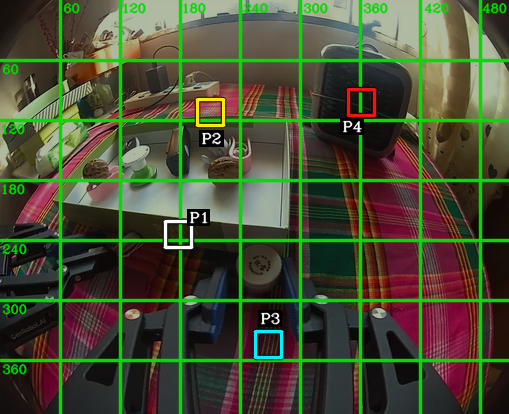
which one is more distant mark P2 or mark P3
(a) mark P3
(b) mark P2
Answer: b
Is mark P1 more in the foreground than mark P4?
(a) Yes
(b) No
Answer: a
